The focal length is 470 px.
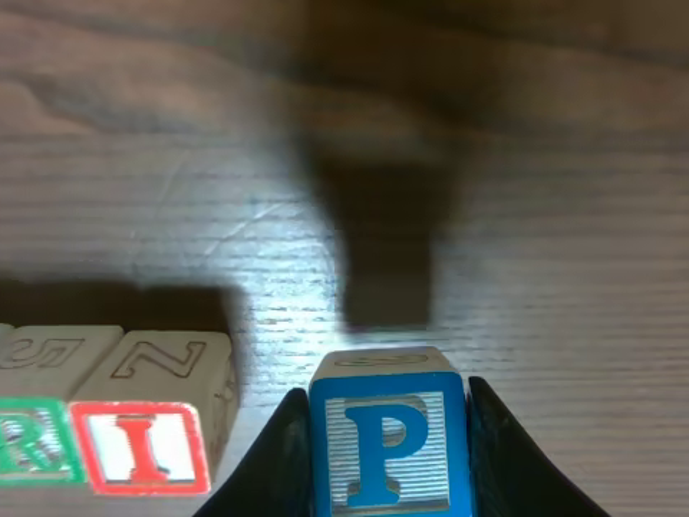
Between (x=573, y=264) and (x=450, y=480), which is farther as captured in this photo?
(x=573, y=264)

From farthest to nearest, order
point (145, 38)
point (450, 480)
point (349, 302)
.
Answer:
point (349, 302), point (145, 38), point (450, 480)

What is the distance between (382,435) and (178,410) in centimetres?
5.2

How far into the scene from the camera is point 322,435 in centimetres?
8.5

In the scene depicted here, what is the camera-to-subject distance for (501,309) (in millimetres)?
130

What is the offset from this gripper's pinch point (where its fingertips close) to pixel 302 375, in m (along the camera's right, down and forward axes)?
(-0.019, 0.001, 0.047)

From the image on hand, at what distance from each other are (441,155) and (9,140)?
105 mm

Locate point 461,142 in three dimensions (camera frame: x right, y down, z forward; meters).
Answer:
(0.029, -0.028, 0.113)

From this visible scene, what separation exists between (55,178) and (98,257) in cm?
2.2

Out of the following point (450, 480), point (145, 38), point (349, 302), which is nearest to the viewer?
point (450, 480)

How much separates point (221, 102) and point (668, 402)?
158mm

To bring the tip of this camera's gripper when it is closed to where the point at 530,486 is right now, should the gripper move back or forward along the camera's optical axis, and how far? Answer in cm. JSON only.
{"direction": "back", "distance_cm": 3.8}

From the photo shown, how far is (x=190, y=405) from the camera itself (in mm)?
110

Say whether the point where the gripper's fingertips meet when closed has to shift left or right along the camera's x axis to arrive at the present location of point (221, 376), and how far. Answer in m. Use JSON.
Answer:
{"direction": "left", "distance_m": 0.039}

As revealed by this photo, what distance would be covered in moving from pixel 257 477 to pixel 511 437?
0.037 m

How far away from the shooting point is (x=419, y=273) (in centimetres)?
12.7

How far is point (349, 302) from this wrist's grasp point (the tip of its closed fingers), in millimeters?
43

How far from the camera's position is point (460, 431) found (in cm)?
8.4

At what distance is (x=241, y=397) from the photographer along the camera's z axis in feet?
0.477

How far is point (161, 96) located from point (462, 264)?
0.282ft

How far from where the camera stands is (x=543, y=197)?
117 millimetres

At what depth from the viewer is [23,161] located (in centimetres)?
12.0

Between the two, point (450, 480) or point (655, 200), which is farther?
point (655, 200)

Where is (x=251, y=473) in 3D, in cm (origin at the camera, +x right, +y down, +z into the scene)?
(-1.3, 3.0, 6.6)

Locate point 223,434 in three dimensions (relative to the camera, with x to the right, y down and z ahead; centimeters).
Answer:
(-3.3, 4.8, 12.8)

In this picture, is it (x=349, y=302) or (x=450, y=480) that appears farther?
(x=349, y=302)

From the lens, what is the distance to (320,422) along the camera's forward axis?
0.086 m
